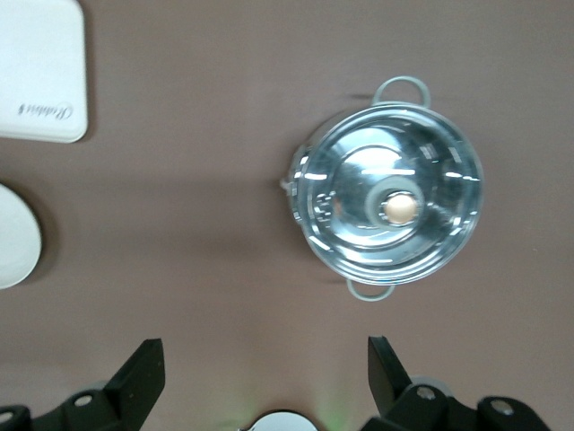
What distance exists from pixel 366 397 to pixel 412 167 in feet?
1.502

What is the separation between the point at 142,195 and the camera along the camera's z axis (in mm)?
594

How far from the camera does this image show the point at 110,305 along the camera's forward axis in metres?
0.646

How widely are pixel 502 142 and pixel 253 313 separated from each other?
0.516 m

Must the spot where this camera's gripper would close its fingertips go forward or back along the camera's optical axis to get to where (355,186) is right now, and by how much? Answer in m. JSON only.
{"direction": "forward", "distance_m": 0.361}

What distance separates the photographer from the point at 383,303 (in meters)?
0.631

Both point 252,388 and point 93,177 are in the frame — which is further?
point 252,388

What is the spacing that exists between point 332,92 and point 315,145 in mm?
105

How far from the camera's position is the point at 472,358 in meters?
0.654

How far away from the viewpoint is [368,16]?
0.517 m

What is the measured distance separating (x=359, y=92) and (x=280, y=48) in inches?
5.50

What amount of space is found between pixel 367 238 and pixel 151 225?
370 millimetres

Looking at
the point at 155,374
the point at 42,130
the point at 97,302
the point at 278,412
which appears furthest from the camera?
the point at 278,412

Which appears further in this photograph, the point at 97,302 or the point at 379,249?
the point at 97,302

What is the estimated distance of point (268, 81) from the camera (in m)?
0.543

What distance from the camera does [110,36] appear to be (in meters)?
0.534

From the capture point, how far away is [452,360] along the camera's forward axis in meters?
0.655

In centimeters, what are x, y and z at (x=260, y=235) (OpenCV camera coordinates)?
(-5.0, 3.3, 60.5)

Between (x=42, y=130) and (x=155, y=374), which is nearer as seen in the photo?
(x=155, y=374)

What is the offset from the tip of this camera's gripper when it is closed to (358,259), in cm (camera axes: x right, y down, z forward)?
(11.4, 0.5, 35.7)

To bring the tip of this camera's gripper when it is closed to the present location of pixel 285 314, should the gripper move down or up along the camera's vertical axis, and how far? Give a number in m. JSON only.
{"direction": "down", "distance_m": 0.121}

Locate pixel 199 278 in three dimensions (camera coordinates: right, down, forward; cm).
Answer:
(-16.2, 11.2, 62.8)

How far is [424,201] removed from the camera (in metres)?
0.533

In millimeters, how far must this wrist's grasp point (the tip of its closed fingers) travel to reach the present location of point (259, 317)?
498

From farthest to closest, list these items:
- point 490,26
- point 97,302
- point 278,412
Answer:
1. point 278,412
2. point 97,302
3. point 490,26

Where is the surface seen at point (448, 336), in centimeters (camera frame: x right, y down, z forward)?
(29.8, 22.3, 64.4)

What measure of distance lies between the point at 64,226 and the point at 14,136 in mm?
167
